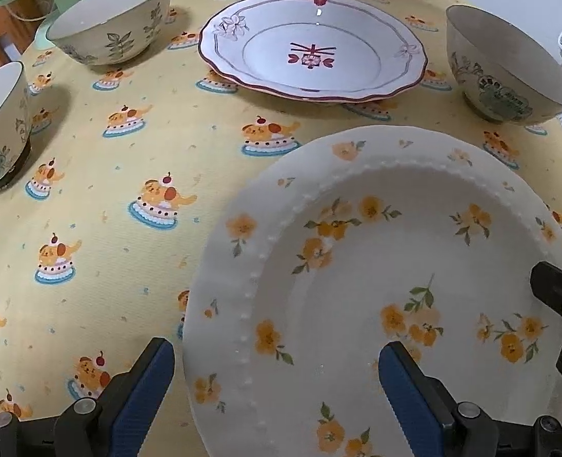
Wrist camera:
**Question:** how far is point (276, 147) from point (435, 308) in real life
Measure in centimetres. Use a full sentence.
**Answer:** The Euclidean distance from point (435, 308) to point (276, 147) measures 13.5cm.

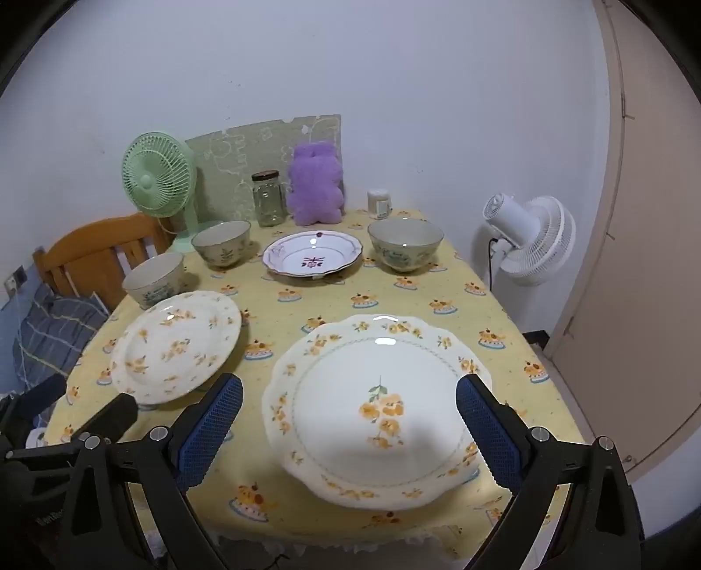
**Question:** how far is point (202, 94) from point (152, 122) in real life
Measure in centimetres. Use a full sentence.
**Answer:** The Euclidean distance from point (152, 122) to point (202, 94) measures 18.3cm.

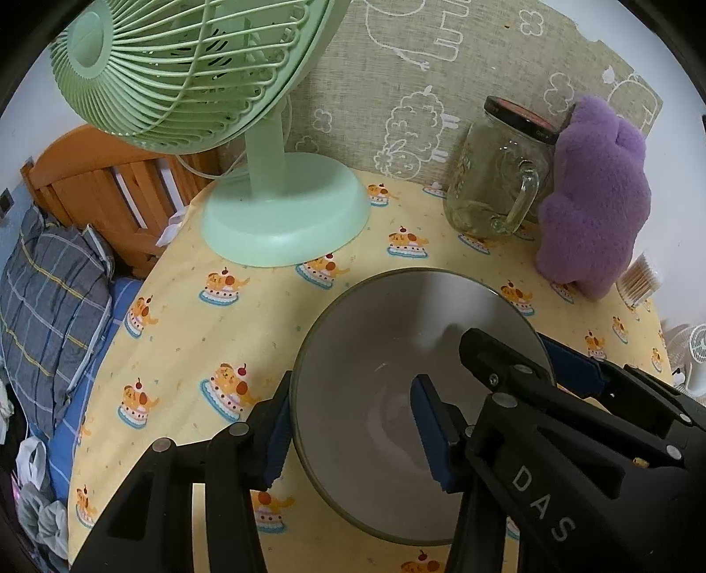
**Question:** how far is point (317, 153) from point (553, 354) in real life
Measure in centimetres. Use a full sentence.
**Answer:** The Euclidean distance from point (553, 354) to point (317, 153) measures 32.6cm.

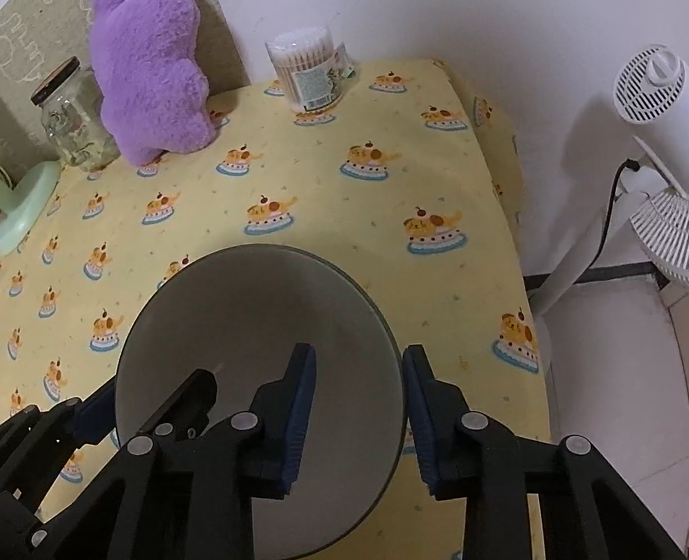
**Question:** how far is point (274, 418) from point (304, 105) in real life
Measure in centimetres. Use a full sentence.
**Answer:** The Euclidean distance from point (304, 105) to point (274, 418) measures 27.9cm.

